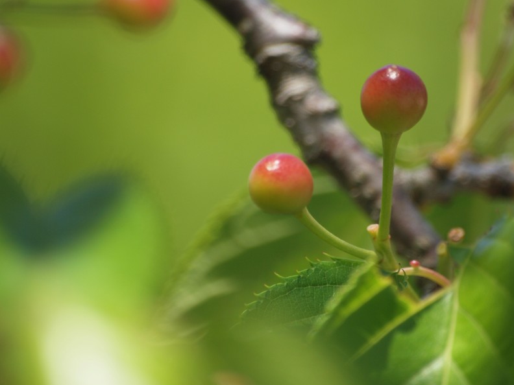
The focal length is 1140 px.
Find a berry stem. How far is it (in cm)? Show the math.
Location: (387, 203)
Endpoints: (385, 269), (390, 133)
Span in the image = sqrt((390 - 385)^2 + (269 - 133)^2) = 136 px
Physical span ≈ 1.6 cm
Depth = focal length * physical span / span in the image = 1140 * 1.6 / 136 = 13.4 cm
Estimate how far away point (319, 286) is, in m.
0.135
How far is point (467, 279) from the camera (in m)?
0.137
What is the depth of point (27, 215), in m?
0.117
